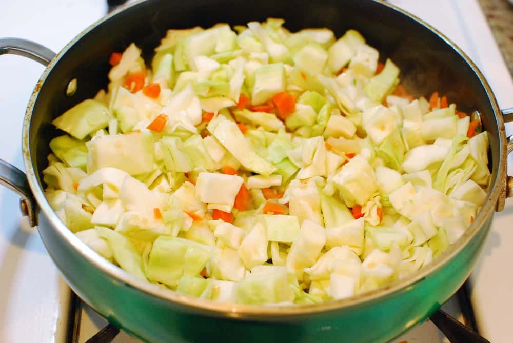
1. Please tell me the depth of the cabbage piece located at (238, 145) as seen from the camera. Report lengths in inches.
17.9 inches
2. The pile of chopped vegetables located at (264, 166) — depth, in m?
0.454 meters
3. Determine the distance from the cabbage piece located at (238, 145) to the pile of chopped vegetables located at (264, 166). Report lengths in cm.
2.0 centimeters
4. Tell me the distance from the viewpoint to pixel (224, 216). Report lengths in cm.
43.9 centimeters
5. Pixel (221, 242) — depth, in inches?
16.6 inches
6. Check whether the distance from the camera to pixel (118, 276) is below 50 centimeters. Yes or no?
Yes
